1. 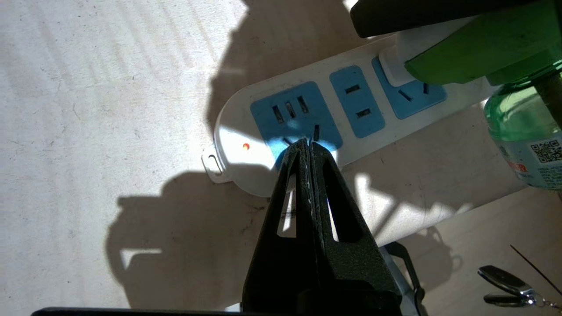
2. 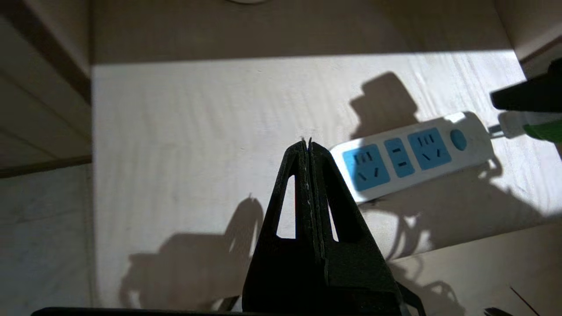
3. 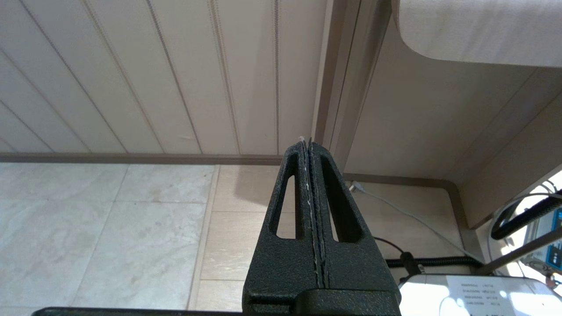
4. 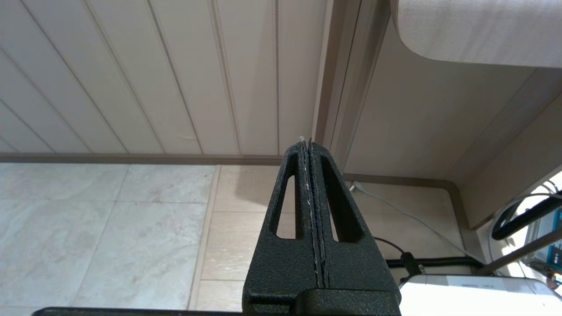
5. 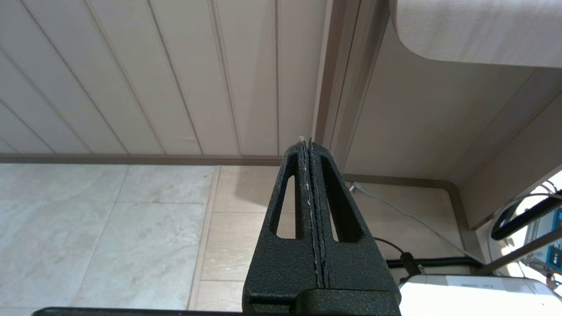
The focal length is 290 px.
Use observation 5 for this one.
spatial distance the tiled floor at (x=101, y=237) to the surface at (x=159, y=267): 8 inches
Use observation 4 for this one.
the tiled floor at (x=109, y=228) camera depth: 32 inches
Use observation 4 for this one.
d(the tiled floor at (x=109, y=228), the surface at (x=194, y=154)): 13 inches
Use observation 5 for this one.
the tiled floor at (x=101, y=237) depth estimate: 32 inches
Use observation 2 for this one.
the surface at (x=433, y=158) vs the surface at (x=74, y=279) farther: the surface at (x=74, y=279)
